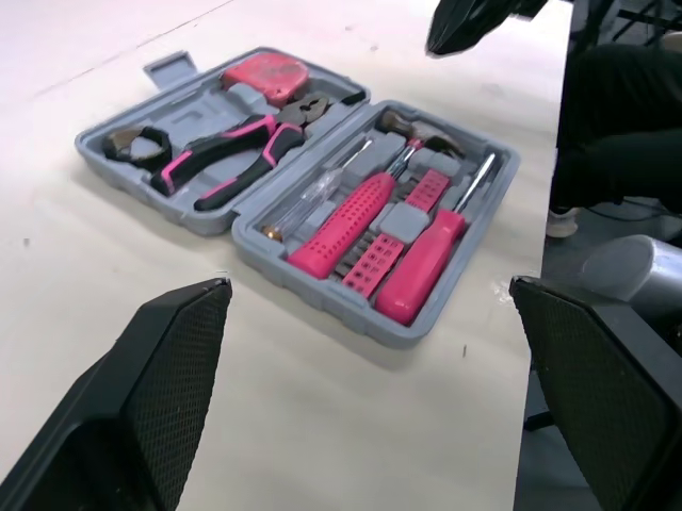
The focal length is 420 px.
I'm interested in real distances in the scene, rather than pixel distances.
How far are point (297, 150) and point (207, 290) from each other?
21.5cm

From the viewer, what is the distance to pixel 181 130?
29.4 cm

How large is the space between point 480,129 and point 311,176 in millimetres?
173

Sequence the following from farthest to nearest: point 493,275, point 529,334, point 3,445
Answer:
1. point 493,275
2. point 3,445
3. point 529,334

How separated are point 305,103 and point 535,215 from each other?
0.192 metres

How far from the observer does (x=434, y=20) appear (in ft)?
0.686

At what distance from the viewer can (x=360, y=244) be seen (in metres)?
0.246

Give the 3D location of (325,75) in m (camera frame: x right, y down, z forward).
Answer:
(-0.014, -0.154, 0.357)

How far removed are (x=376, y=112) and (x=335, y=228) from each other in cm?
13.5

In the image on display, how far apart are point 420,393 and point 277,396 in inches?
2.62

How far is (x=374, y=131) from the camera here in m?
0.326

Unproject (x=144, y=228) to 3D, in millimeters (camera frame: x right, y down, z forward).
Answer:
(-114, -15, 240)

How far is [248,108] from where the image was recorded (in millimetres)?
318

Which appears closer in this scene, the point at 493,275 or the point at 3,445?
the point at 3,445

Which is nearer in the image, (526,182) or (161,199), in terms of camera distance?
(161,199)

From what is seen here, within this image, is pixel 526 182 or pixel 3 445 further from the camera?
pixel 526 182

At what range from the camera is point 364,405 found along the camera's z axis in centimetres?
18.9

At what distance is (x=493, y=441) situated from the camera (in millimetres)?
187

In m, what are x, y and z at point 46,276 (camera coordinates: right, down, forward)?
(-0.152, 0.011, 0.213)

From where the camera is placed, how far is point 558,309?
0.082 m

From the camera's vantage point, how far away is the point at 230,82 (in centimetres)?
33.7

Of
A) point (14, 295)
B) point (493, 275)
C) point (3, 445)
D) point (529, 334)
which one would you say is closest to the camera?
point (529, 334)

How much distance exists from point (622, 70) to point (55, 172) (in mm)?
1047
